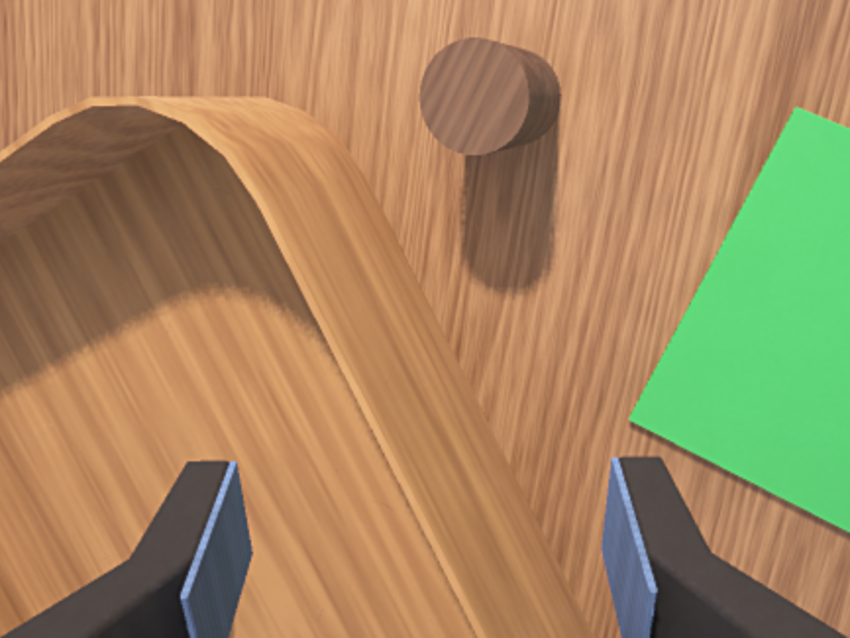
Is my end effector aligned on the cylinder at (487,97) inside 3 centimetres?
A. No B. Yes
A. No

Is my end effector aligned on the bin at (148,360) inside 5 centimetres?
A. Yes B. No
B. No

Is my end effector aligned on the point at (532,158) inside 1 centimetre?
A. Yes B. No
B. No

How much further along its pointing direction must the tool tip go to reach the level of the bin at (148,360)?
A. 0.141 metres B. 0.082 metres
A. 0.141 metres

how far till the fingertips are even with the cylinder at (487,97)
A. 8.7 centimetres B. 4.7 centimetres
A. 8.7 centimetres

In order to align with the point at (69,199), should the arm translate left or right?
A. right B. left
B. left

